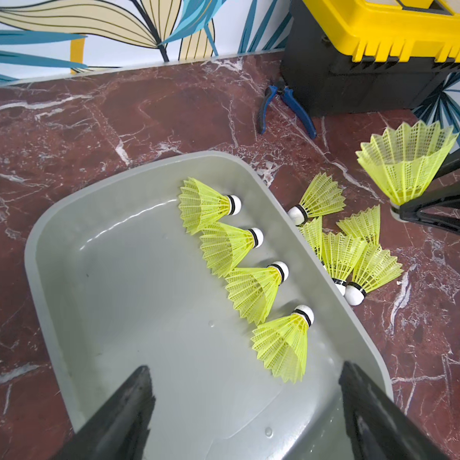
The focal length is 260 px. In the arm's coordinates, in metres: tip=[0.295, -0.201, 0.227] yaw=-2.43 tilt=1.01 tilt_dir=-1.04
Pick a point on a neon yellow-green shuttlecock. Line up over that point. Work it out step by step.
Neon yellow-green shuttlecock: at (401, 157)
Where the gripper would land: (193, 380)
Gap right in the picture ≈ 0.146 m
Gap up in the picture ≈ 0.155 m
Picture right, in the arm's axes = (cos(yaw), sin(yaw)) = (cos(-2.43), sin(-2.43)) = (-0.757, -0.653)
Picture up, in the arm's axes = (-sin(yaw), cos(yaw)) = (0.653, -0.757)
Move = gap right × picture right + gap up × picture up = 0.146 × (-0.757, -0.653) + 0.155 × (0.653, -0.757) = (-0.009, -0.213) m
Goal = tip + move = (0.295, -0.201) + (-0.009, -0.213) = (0.286, -0.414) m
Length of the move = √((-0.009)² + (-0.213)²) = 0.213 m
Already lined up (within 0.02 m)? 0.213 ≥ 0.02, so no
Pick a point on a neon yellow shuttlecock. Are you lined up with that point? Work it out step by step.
Neon yellow shuttlecock: at (253, 285)
Where the gripper would land: (193, 380)
Gap right in the picture ≈ 0.056 m
Gap up in the picture ≈ 0.089 m
Picture right, in the arm's axes = (cos(yaw), sin(yaw)) = (cos(-2.43), sin(-2.43)) = (-0.757, -0.653)
Picture up, in the arm's axes = (-sin(yaw), cos(yaw)) = (0.653, -0.757)
Move = gap right × picture right + gap up × picture up = 0.056 × (-0.757, -0.653) + 0.089 × (0.653, -0.757) = (0.016, -0.104) m
Goal = tip + move = (0.295, -0.201) + (0.016, -0.104) = (0.311, -0.305) m
Length of the move = √(0.016² + (-0.104)²) = 0.105 m
Lined up (within 0.02 m)? 0.105 ≥ 0.02, so no
